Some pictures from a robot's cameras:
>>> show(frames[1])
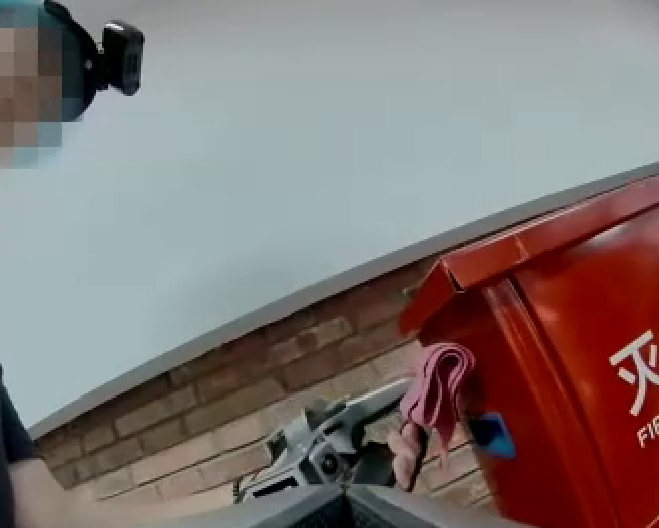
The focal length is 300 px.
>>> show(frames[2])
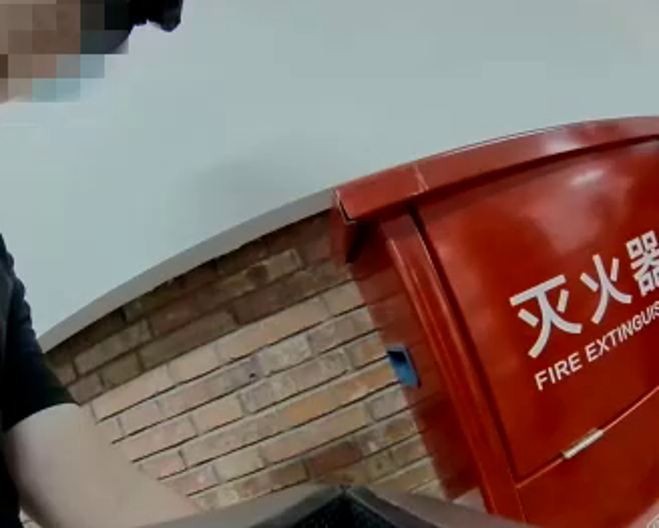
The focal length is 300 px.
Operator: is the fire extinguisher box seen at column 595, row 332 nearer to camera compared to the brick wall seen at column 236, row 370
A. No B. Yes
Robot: B.
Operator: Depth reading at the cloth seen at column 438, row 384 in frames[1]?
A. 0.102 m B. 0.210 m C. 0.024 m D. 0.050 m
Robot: B.
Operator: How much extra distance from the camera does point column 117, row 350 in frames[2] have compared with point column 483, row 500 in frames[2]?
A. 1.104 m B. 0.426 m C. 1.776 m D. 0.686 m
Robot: B.
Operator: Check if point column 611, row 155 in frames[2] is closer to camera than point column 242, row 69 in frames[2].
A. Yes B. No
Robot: A.
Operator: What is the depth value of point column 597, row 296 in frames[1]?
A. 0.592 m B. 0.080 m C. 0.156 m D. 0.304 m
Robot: C.
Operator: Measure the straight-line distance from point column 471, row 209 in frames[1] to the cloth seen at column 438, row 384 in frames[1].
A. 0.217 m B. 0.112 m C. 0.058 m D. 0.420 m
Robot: D.
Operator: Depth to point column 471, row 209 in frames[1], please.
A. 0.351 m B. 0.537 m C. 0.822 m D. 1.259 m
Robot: B.
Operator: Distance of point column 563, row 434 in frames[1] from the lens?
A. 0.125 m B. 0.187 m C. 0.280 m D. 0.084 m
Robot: A.
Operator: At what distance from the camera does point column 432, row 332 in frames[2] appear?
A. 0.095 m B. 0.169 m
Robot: B.
